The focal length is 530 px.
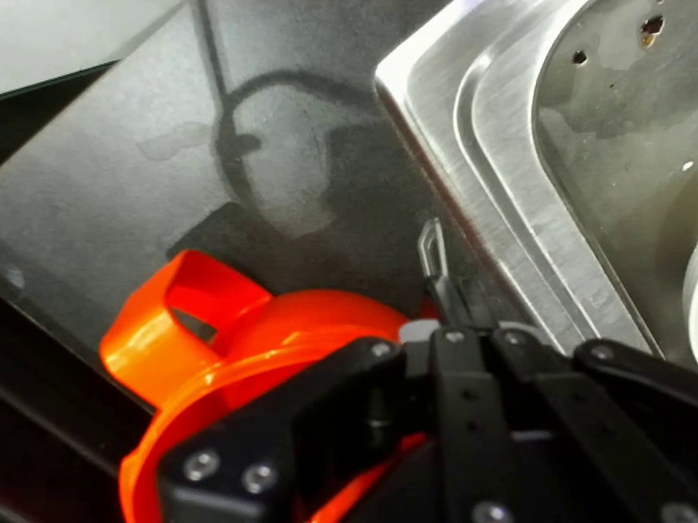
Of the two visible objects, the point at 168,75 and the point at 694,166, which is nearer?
the point at 168,75

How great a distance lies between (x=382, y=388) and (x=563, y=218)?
6.39 inches

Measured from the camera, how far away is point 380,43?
20.7 centimetres

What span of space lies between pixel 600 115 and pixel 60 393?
35.6 cm

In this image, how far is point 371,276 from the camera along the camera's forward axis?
25.0cm

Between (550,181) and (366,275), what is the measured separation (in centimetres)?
9.2

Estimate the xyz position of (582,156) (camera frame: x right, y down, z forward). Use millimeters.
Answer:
(162, -73, 366)

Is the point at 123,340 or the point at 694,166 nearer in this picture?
the point at 123,340

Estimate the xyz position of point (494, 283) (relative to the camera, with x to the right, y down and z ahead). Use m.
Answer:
(0.070, 0.011, 0.255)

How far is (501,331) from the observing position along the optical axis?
0.428 feet

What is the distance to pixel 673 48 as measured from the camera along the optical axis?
13.43 inches

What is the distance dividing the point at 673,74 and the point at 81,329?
0.386m

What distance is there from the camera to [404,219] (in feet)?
0.784

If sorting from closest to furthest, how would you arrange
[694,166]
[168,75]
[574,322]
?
[168,75] → [574,322] → [694,166]

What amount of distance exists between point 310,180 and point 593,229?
0.835ft

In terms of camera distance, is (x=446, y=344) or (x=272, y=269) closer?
(x=446, y=344)

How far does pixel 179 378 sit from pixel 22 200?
0.114m

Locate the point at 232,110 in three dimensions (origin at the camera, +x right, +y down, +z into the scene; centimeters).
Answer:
(-4.7, -6.1, 21.5)

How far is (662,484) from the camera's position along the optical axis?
0.074 meters

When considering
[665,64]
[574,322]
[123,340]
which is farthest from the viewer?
[665,64]

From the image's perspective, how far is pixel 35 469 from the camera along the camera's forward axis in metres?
0.216

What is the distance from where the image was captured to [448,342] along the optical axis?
12.4 cm

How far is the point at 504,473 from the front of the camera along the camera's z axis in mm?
76
